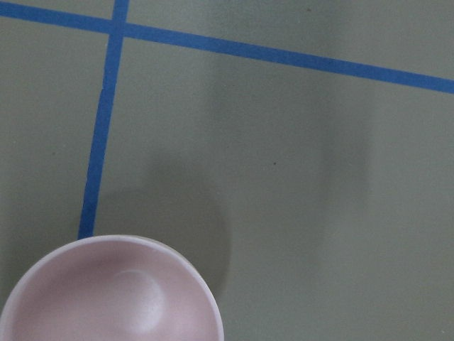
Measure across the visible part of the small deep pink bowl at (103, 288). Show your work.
Physical size ≈ 10.2 cm
Edges: (14, 288), (208, 288)
Size in pixels = 208 − 14 = 194 px
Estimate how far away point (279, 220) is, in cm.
23.8
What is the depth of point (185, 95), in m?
0.23
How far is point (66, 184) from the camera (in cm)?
22.8
